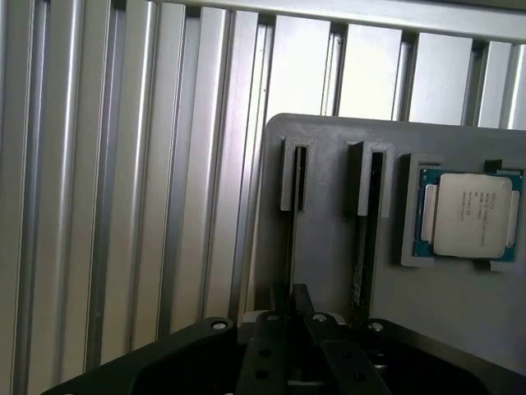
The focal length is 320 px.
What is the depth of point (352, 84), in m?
0.18
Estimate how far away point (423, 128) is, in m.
0.17
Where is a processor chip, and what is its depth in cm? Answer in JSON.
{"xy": [468, 211], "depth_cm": 16.0}
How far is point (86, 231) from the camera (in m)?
0.18
